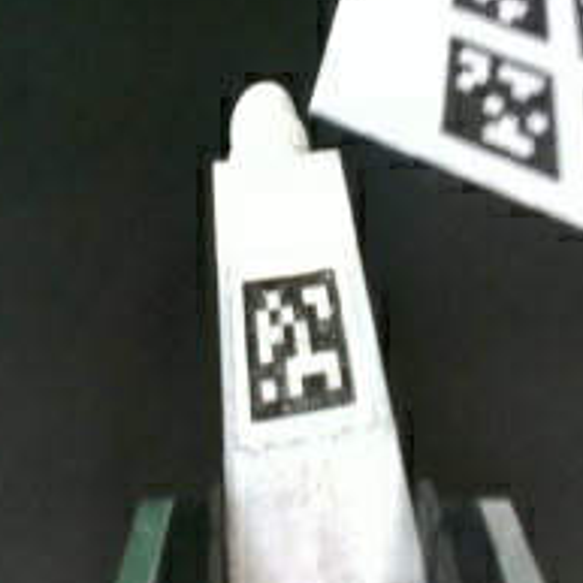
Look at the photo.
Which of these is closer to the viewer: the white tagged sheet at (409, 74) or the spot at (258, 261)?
The spot at (258, 261).
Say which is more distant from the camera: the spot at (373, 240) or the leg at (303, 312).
The spot at (373, 240).
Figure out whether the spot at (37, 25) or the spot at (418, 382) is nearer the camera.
The spot at (418, 382).
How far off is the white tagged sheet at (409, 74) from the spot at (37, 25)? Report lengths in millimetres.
Approx. 162 mm.
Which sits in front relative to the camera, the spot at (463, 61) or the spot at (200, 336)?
The spot at (200, 336).
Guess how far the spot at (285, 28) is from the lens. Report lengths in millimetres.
Approx. 222 mm.
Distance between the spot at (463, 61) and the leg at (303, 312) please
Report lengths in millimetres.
Approx. 158 mm.
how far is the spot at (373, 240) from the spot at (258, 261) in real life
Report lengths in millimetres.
Approx. 75 mm.
